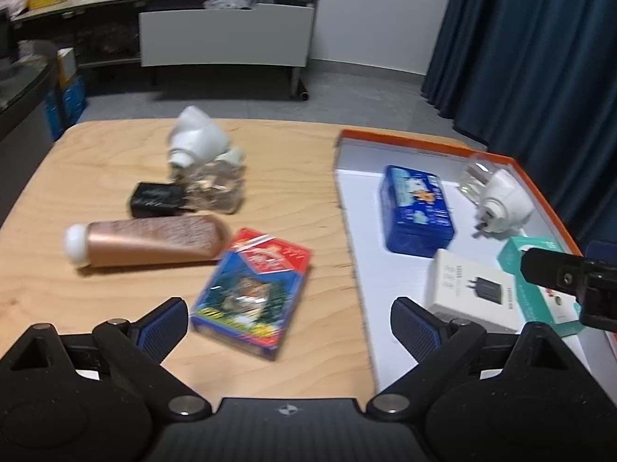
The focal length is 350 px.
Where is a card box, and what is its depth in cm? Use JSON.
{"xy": [252, 293], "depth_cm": 22.4}
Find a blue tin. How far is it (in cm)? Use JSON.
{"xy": [417, 210], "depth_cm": 28.4}
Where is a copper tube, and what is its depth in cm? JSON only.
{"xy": [148, 240], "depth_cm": 24.0}
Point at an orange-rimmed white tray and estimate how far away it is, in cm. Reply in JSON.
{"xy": [408, 280], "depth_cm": 27.0}
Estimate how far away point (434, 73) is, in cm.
153.6
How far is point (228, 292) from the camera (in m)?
0.222
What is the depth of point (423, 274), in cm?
27.6
